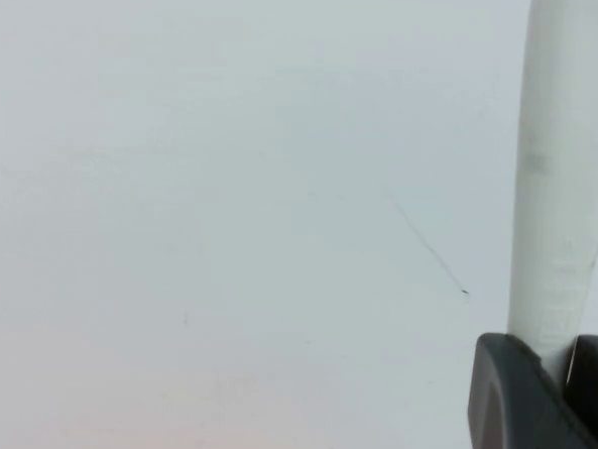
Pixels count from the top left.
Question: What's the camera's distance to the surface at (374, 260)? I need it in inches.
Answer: I'd estimate 14.9 in.

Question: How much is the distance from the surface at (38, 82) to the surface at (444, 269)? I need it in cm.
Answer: My estimate is 27.3 cm.

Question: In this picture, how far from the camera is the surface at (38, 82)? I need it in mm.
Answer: Somewhere near 248 mm.

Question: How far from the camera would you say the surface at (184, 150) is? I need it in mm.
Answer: 291 mm, roughly.

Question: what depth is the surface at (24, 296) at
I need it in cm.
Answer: Roughly 26.9 cm.

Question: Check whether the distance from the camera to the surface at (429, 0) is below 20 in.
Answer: Yep.

